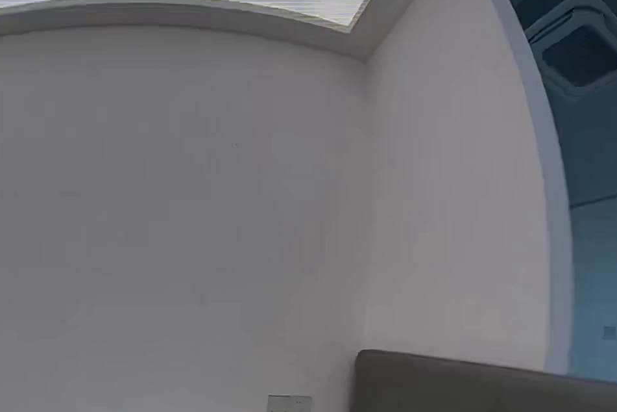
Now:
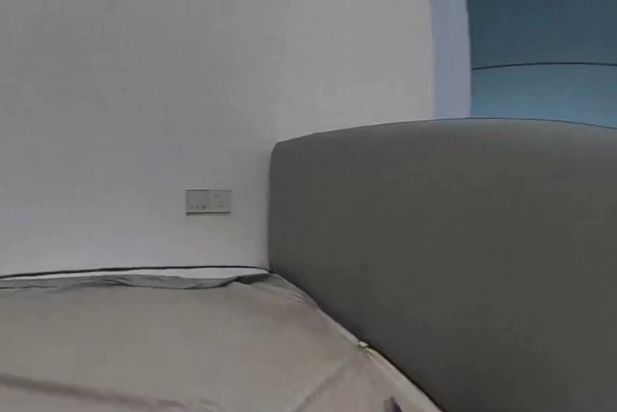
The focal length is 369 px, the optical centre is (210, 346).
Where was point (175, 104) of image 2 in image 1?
[264, 305]
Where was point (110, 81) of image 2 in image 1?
[202, 273]
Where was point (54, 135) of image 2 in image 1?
[139, 322]
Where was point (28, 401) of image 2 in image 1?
out of view
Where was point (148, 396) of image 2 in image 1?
out of view
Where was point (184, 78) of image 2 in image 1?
[275, 278]
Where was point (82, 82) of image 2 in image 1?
[173, 270]
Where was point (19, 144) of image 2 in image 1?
[101, 324]
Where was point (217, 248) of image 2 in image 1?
out of view
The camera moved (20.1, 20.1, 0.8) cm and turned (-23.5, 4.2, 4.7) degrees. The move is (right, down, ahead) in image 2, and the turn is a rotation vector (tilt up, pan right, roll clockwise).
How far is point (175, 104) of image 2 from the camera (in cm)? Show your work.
In image 1: (264, 305)
Lens distortion: too large to triangulate
Estimated depth: about 117.1 cm
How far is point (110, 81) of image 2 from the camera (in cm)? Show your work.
In image 1: (202, 273)
Lens distortion: too large to triangulate
Estimated depth: about 108.7 cm
